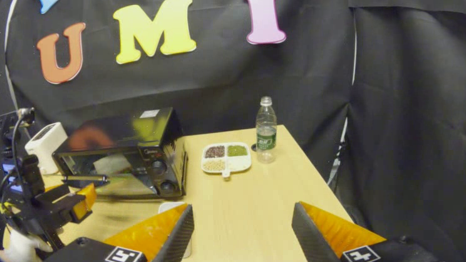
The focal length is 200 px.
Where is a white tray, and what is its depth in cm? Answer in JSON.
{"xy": [237, 163], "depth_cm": 61.4}
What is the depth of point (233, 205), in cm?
46.9
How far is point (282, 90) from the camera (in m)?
0.831
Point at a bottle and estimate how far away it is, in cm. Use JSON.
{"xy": [265, 119], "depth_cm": 55.8}
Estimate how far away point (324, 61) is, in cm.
78.2
